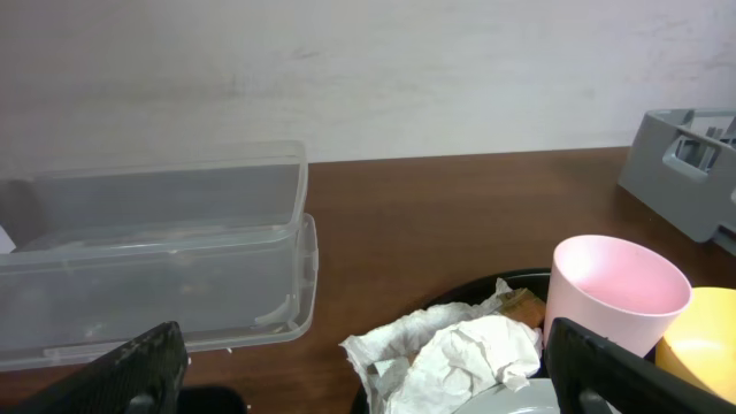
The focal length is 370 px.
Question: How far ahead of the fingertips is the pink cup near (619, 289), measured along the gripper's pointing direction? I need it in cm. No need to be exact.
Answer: 15 cm

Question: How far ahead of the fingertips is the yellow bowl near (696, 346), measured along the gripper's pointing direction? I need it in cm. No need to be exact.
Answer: 14 cm

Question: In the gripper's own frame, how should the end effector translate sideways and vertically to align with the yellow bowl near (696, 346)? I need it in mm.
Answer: Right by 250 mm, down by 147 mm

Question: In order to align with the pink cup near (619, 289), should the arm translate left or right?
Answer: Right

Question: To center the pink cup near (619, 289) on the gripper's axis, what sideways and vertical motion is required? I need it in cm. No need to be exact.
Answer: Right by 18 cm, down by 10 cm

